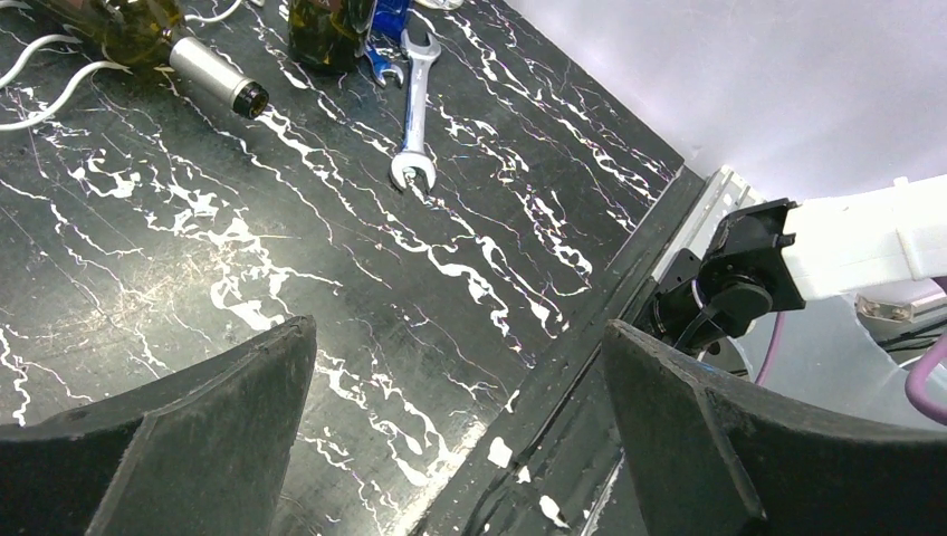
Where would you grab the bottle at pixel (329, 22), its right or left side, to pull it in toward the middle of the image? Right.
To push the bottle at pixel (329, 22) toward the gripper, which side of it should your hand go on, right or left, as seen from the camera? Left.
